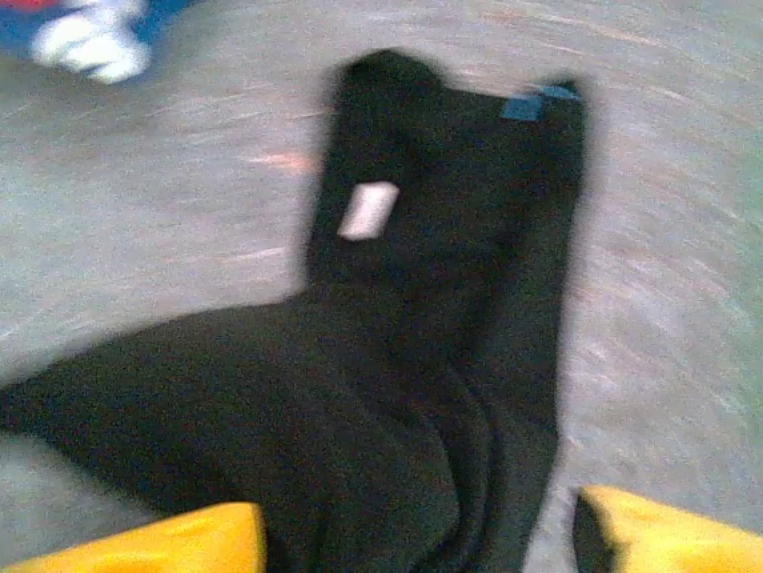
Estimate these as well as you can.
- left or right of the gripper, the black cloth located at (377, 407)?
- left
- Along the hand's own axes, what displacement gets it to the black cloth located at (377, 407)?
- left by 15 mm, down by 66 mm and forward by 126 mm
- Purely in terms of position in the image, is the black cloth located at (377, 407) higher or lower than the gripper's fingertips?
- higher
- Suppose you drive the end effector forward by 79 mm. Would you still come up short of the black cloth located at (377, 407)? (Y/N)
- Y
